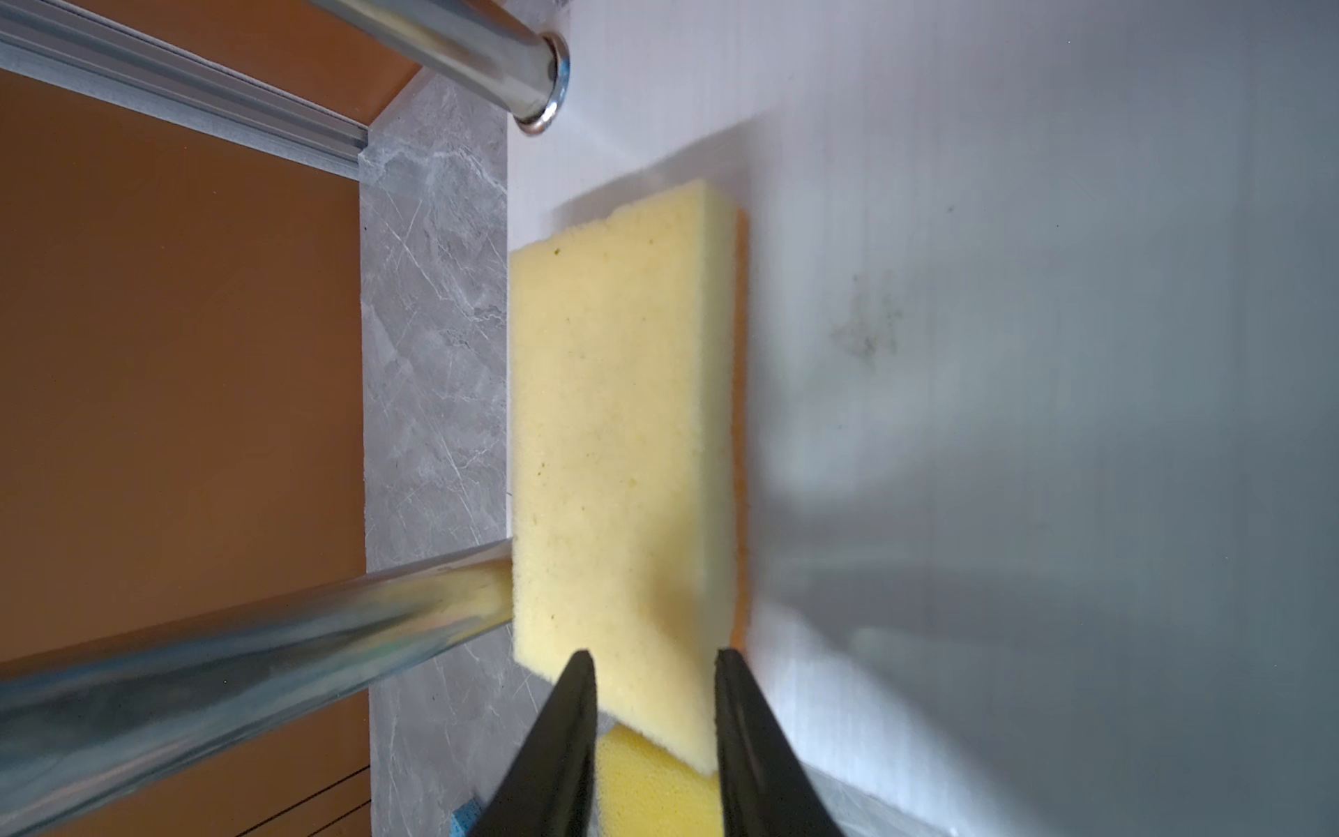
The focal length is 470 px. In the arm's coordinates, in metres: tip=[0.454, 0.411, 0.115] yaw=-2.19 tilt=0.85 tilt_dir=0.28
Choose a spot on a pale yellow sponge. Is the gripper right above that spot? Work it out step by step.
Pale yellow sponge: pixel (625, 303)
Spot straight below the gripper: (676, 656)
Error right in the image ≈ -0.014 m
Error up in the image ≈ 0.073 m
Image right, in the arm's axes = (cos(yaw), sin(yaw)) = (cos(-2.19), sin(-2.19)) = (-0.580, -0.814)
Image up, in the arm's axes = (-sin(yaw), cos(yaw)) = (0.814, -0.580)
Move = error right × image right + error up × image up = -0.014 × (-0.580, -0.814) + 0.073 × (0.814, -0.580) = (0.068, -0.031) m
Target = tip + move = (0.454, 0.411) + (0.068, -0.031) = (0.522, 0.380) m
Distance to move = √(0.068² + (-0.031)²) = 0.075 m
Lined up (within 0.02 m)? 0.075 ≥ 0.02, so no
